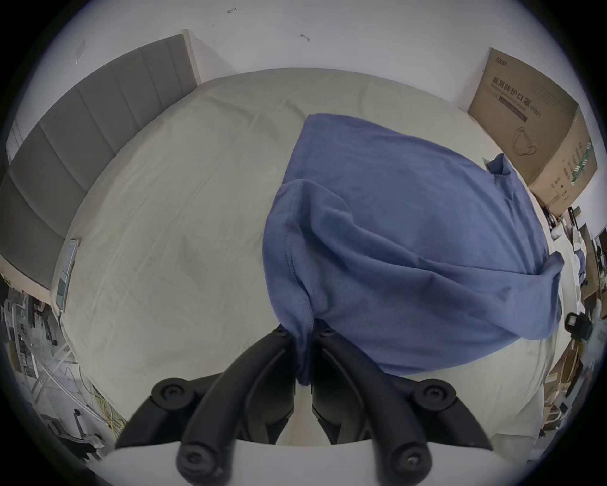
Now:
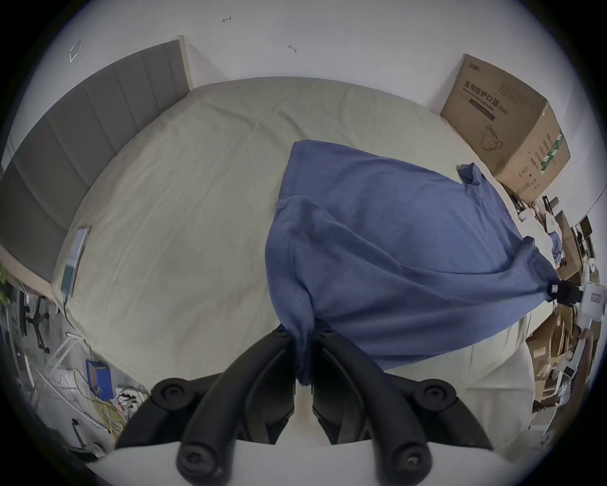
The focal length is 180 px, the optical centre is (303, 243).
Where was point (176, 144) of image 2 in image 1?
[167, 143]
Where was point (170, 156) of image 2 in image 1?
[157, 159]
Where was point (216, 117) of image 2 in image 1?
[214, 111]
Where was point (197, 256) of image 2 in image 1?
[163, 296]
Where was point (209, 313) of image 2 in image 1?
[176, 370]
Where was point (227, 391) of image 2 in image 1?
on the gripper
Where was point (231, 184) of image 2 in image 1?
[212, 195]
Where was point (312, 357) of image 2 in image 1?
on the gripper
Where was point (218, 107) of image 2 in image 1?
[219, 100]
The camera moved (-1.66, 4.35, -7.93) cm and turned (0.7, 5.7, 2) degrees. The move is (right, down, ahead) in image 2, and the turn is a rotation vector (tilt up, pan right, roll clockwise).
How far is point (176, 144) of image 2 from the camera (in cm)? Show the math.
Same point in image 1: (167, 143)
Lens distortion: too large to triangulate
Depth: about 32.7 cm
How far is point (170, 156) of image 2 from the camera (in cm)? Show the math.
Same point in image 1: (157, 159)
Lens distortion: too large to triangulate
Depth: about 30.3 cm
